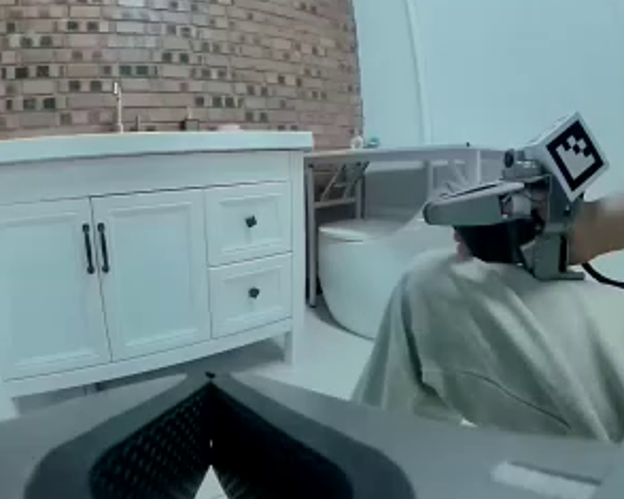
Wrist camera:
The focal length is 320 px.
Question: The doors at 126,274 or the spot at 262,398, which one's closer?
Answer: The spot at 262,398, by the look of it.

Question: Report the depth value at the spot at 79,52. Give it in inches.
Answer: Depth: 32.5 inches.

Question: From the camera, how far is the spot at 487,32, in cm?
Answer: Approximately 128.4 centimetres.

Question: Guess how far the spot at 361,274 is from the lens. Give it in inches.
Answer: Close to 50.7 inches.

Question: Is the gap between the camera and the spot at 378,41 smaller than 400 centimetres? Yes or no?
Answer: yes

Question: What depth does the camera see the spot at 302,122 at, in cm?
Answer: Estimated at 160.4 centimetres.

